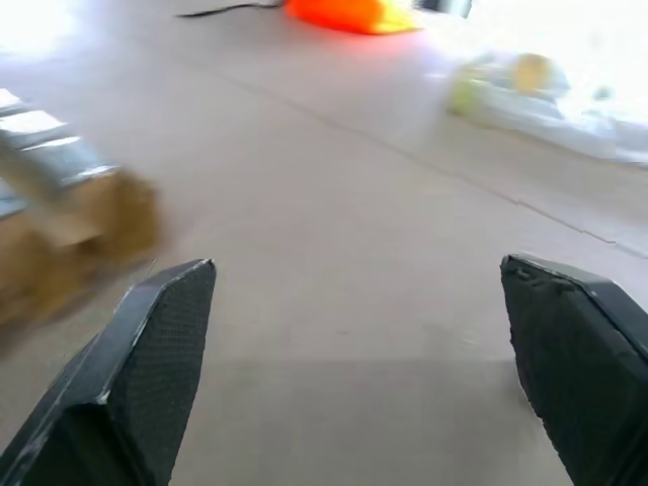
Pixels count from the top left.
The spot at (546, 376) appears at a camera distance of 7.8cm.
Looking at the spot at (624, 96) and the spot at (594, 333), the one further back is the spot at (624, 96).
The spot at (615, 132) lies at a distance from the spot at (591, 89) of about 4.5cm.
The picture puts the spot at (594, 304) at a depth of 6.8cm.
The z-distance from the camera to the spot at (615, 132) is 29.4cm.
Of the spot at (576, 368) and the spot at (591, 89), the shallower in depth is the spot at (576, 368).
